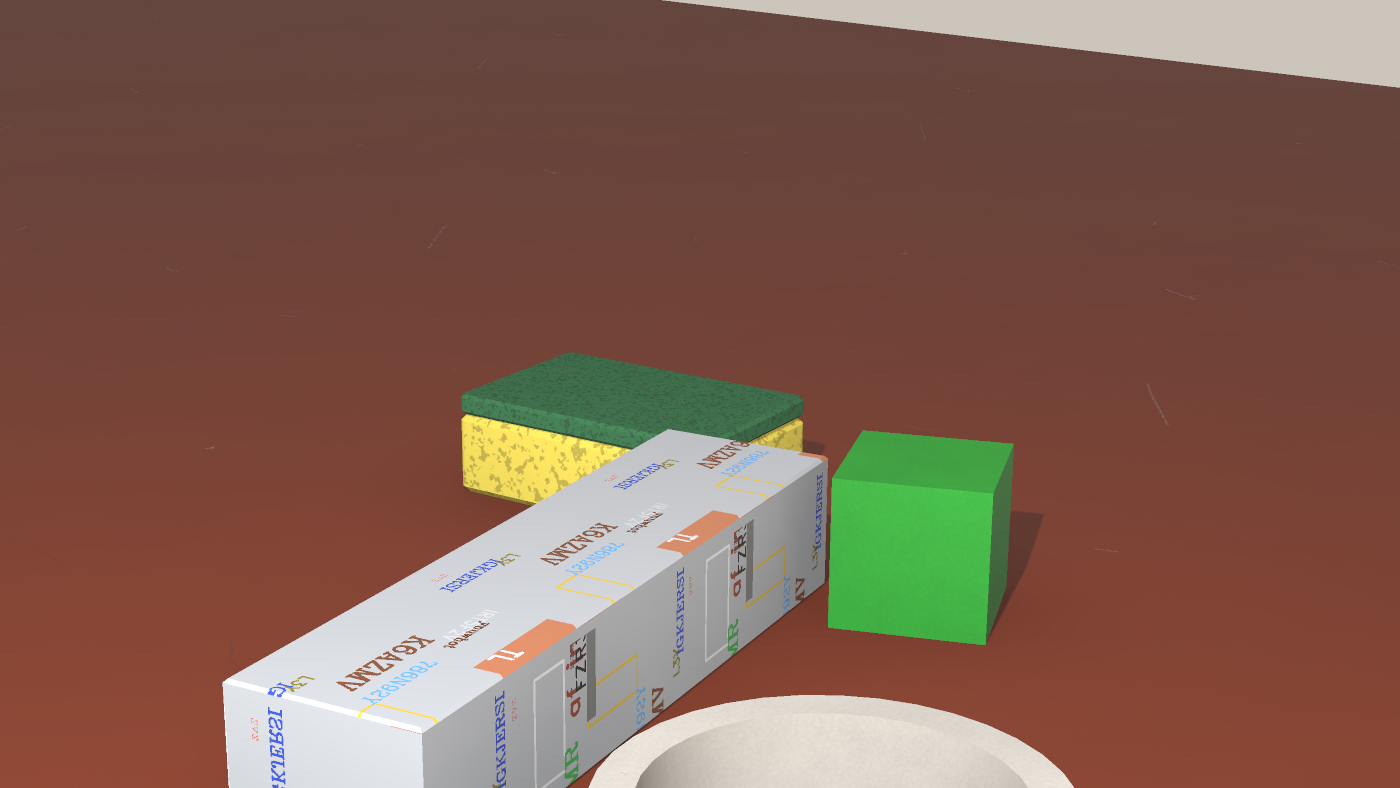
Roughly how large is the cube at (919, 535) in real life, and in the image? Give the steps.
Physical span ≈ 5.4 cm
Endpoints: (910, 636), (928, 436)
Apparent span = √((928 - 910)² + (636 - 436)²) = 201 px
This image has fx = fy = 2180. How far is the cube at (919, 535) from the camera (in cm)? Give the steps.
Depth = focal length · physical span / apparent span = 2180 · 5.4 / 201 = 58.6 cm
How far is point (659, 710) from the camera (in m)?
0.501
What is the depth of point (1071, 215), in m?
1.019
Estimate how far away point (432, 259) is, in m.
0.925
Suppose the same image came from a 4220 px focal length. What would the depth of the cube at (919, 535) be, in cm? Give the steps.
Depth = focal length · physical span / apparent span = 4220 · 5.4 / 201 = 113.4 cm
